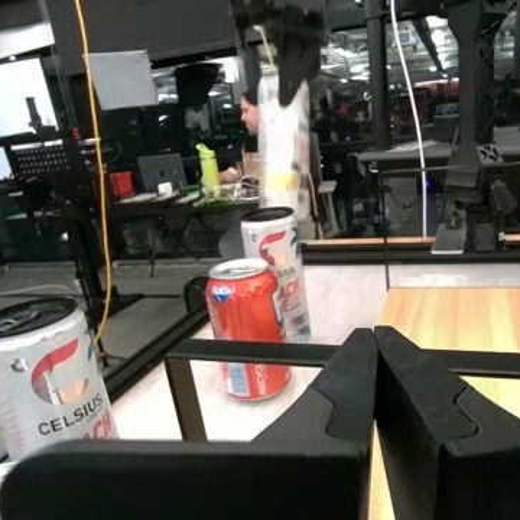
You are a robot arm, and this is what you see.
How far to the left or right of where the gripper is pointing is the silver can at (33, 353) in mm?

156mm left.

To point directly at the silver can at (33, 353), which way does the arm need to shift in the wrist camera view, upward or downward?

Down.

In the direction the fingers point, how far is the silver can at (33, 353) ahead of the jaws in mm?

106mm.

